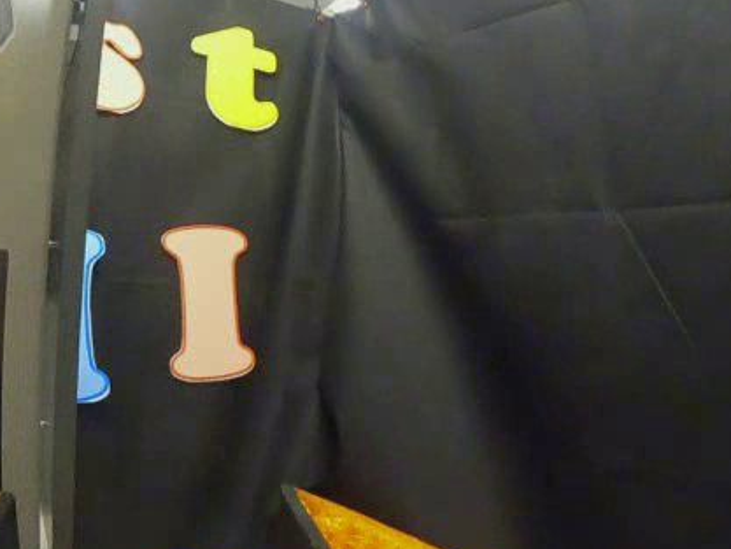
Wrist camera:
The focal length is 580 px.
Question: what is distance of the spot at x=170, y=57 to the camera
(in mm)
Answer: The camera is 955 mm from the spot at x=170, y=57.

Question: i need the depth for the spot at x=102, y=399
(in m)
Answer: The depth is 0.77 m.

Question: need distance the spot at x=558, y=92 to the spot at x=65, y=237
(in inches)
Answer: Approximately 31 in.

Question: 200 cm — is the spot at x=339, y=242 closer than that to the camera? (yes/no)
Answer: Yes

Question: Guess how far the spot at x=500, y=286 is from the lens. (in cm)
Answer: 88 cm from the camera.

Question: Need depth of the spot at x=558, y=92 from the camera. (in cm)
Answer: It's roughly 82 cm from the lens.

